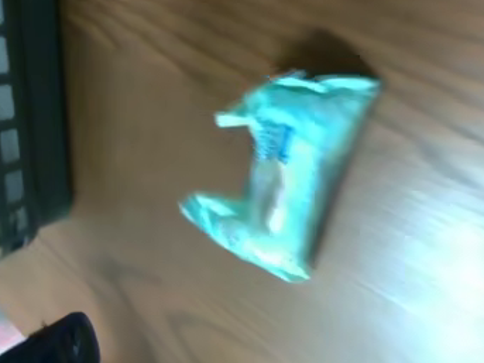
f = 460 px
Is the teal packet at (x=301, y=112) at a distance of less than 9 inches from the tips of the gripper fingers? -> Yep
